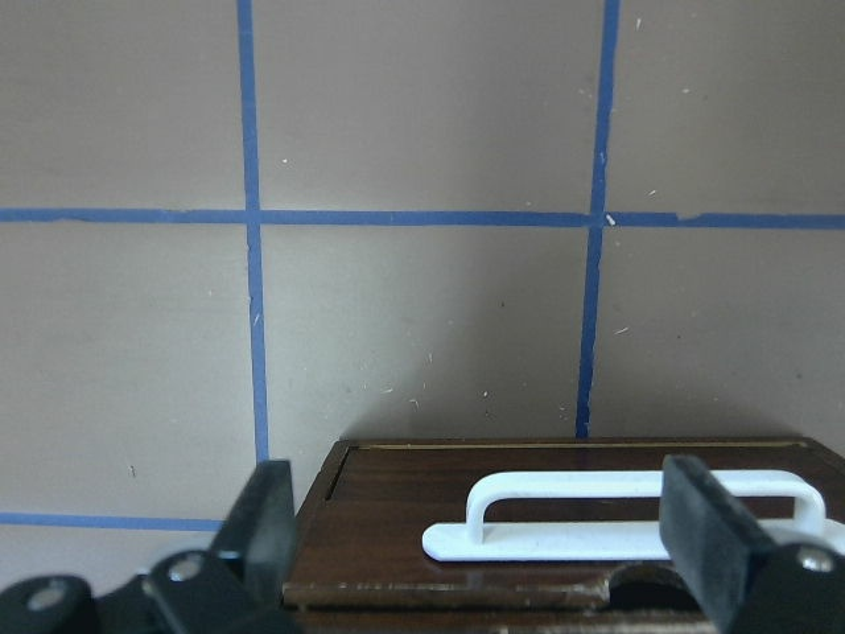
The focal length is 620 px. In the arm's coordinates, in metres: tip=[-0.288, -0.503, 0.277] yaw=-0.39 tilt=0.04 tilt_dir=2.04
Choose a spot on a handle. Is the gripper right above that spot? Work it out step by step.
Handle: at (635, 514)
Going straight down, the gripper lands at: (469, 296)
Offset right in the image ≈ 0.089 m
Offset up in the image ≈ -0.101 m
Image right, in the arm's axes = (cos(yaw), sin(yaw)) = (cos(-0.39), sin(-0.39)) = (0.925, -0.380)
Image up, in the arm's axes = (-sin(yaw), cos(yaw)) = (0.380, 0.925)
Move = offset right × image right + offset up × image up = 0.089 × (0.925, -0.380) + (-0.101) × (0.380, 0.925) = (0.044, -0.127) m
Target = tip + move = (-0.288, -0.503) + (0.044, -0.127) = (-0.244, -0.630) m
Length of the move = √(0.044² + (-0.127)²) = 0.134 m
Lined up (within 0.02 m)? 0.134 ≥ 0.02, so no
